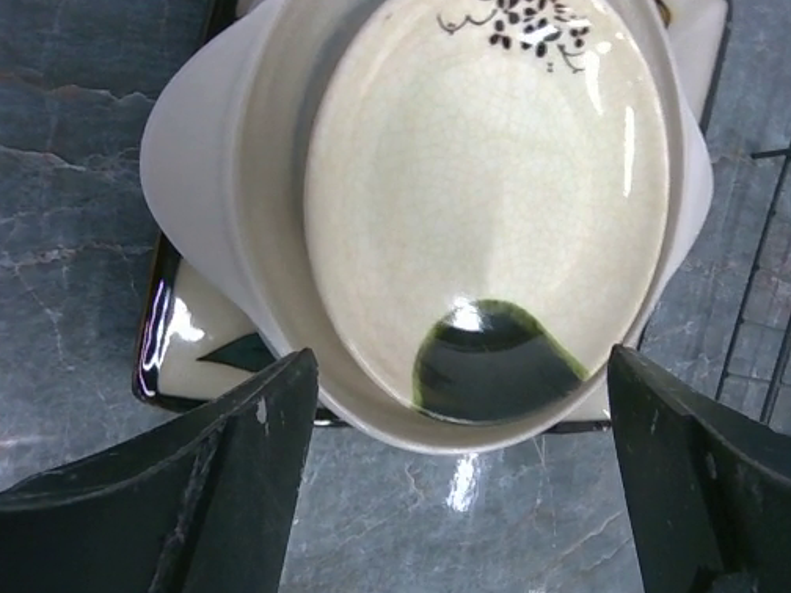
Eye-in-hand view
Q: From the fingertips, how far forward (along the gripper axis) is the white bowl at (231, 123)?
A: Approximately 1.7 in
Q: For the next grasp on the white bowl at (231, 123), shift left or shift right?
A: Left
